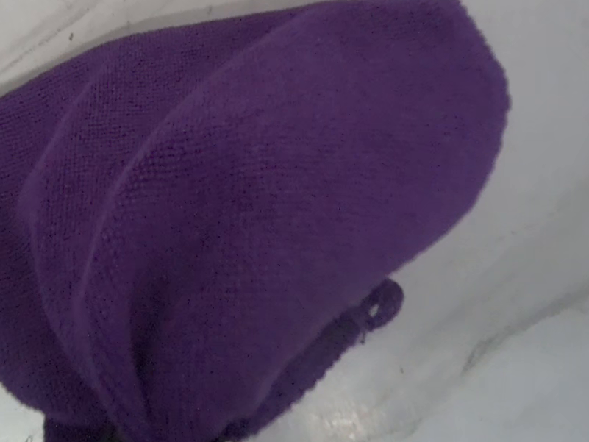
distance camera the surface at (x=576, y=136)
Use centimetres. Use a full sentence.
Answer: In camera coordinates, the surface at (x=576, y=136) has a depth of 15.6cm.
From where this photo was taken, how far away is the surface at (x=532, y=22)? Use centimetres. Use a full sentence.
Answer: From where the picture was taken, the surface at (x=532, y=22) is about 15.1cm away.
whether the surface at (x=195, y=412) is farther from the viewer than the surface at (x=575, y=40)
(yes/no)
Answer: No
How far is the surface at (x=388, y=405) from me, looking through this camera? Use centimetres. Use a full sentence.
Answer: The surface at (x=388, y=405) sits 15.5cm from the camera.
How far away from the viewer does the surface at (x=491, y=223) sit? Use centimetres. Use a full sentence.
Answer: Relative to the camera, the surface at (x=491, y=223) sits at a depth of 15.5cm.
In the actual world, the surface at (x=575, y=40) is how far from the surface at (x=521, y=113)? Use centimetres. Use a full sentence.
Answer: The estimated distance from the surface at (x=521, y=113) to the surface at (x=575, y=40) is 2.4cm.
